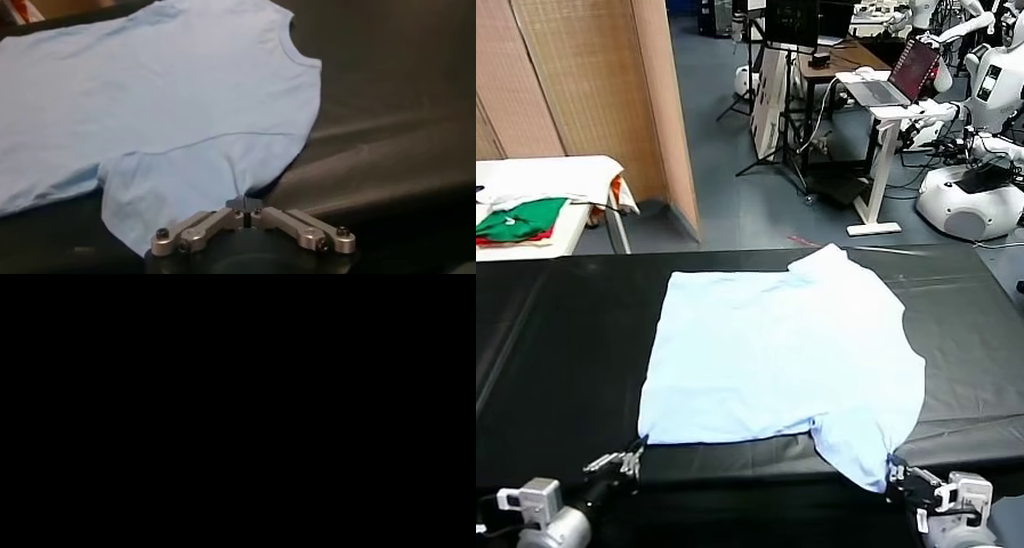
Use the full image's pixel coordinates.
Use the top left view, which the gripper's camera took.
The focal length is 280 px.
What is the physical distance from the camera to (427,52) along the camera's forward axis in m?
0.364

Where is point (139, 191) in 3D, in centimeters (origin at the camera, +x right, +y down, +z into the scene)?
(-9.5, 5.2, 26.1)

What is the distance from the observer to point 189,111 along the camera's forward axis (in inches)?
13.48

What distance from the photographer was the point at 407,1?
0.456m

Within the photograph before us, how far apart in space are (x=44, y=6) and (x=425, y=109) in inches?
81.34

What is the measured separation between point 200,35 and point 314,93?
0.783 ft

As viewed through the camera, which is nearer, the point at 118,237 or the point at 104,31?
the point at 118,237

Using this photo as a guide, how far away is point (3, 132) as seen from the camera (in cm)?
36.2

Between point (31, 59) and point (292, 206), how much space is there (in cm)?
53.1

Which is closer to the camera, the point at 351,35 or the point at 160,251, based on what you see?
the point at 160,251

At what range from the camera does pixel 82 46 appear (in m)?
0.493

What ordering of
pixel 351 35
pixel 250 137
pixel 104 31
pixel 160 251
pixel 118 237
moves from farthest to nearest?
pixel 104 31 → pixel 351 35 → pixel 250 137 → pixel 118 237 → pixel 160 251

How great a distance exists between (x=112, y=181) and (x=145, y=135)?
0.244 feet

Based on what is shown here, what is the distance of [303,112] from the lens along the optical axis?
1.040 ft

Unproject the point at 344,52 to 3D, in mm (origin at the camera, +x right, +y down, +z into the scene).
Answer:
(149, -118, 386)

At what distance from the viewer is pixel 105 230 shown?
0.253 m

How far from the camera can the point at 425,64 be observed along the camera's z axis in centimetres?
34.8
